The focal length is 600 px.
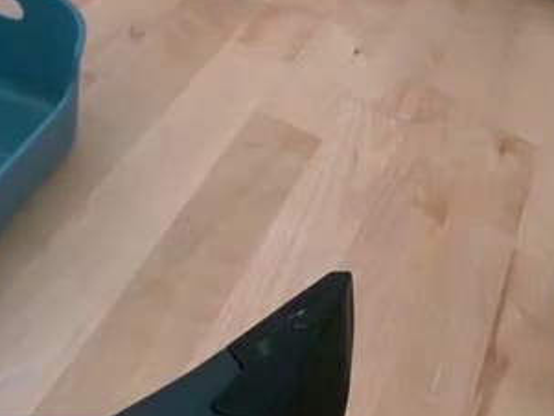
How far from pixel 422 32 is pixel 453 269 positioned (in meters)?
0.214

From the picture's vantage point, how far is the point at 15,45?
351mm

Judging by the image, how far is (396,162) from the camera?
0.384 meters

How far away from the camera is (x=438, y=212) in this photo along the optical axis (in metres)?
0.365

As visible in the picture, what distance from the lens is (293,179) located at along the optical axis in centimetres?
36.9

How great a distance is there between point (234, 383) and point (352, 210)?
29.7 cm

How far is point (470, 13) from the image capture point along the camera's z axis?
1.590 feet

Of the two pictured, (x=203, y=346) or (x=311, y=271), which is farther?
(x=311, y=271)

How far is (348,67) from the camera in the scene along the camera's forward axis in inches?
16.89

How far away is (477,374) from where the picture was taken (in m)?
0.307

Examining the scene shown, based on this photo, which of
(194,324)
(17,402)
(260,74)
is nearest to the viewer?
(17,402)

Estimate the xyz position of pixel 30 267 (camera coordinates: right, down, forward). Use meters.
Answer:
(-0.118, 0.029, 0.322)

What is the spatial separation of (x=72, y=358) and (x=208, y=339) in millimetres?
60

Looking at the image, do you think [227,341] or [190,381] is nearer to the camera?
[190,381]

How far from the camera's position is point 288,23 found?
448 mm

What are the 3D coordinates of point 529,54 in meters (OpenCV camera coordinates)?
(0.209, -0.129, 0.465)

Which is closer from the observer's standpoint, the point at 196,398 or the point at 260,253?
the point at 196,398

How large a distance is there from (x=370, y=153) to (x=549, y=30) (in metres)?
0.236

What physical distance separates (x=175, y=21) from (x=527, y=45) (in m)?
0.281

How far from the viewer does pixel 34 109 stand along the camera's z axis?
1.222 ft

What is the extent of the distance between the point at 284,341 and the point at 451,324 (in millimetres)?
268

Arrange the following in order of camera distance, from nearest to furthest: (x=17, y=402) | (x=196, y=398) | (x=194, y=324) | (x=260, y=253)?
1. (x=196, y=398)
2. (x=17, y=402)
3. (x=194, y=324)
4. (x=260, y=253)

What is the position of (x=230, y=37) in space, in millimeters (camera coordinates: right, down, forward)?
(-30, -120, 431)
